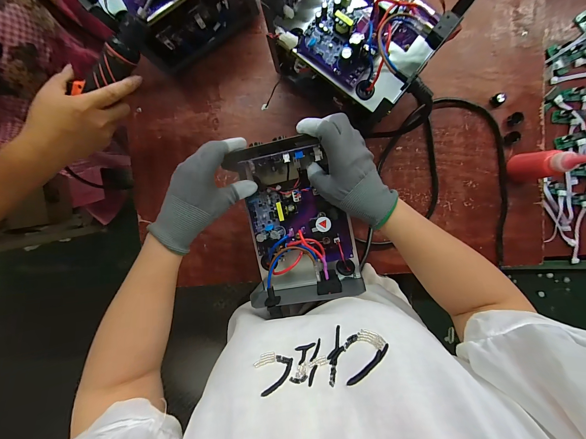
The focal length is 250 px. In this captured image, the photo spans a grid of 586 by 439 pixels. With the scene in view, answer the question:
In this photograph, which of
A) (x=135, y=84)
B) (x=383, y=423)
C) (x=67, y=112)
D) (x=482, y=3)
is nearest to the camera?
(x=383, y=423)

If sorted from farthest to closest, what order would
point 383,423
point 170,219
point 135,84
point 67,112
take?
point 135,84, point 67,112, point 170,219, point 383,423

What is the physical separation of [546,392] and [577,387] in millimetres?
19

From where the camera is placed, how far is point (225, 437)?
0.187 m

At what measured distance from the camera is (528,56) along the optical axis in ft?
1.469

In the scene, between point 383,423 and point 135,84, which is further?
point 135,84

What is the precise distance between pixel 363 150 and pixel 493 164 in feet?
1.069

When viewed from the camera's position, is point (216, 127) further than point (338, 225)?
Yes

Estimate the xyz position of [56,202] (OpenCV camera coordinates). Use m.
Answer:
(-1.049, -0.077, 1.126)

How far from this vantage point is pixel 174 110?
0.516 metres

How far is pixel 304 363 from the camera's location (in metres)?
0.228

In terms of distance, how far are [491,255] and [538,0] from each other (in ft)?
1.485

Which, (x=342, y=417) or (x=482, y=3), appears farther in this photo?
(x=482, y=3)

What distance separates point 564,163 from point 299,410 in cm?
49.0

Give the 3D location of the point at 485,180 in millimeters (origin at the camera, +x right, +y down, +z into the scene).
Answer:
(360, -72, 475)

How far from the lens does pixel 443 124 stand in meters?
0.478

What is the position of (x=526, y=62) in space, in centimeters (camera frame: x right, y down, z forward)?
(41.5, -28.0, 45.1)

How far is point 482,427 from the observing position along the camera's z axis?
16.8 cm

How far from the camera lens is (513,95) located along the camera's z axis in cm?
45.9

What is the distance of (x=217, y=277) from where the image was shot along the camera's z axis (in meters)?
0.548

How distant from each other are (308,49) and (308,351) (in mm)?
374

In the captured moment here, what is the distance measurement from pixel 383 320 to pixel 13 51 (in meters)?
0.636

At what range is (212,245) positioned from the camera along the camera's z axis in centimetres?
53.0
